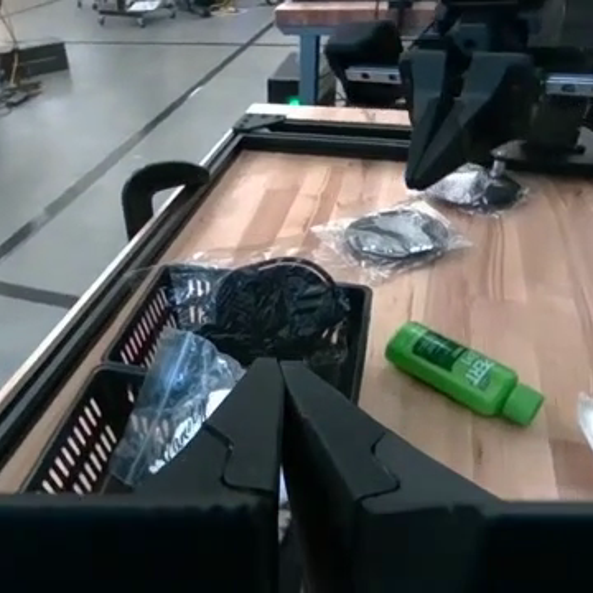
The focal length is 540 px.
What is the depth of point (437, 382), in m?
0.36
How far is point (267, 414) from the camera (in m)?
0.08
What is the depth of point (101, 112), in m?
3.89
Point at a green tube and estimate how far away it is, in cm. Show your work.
Position in the image: (481, 384)
Endpoints: (453, 397), (475, 353)
Size in the image = sqrt((475 - 453)**2 + (397 - 353)**2) = 49 px
Actual size ~ 3.4 cm
Distance from the camera = focal length * actual size / size in the image = 540 * 3.4 / 49 = 37.5 cm
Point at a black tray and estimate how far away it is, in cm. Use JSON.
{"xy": [185, 280], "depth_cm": 37.0}
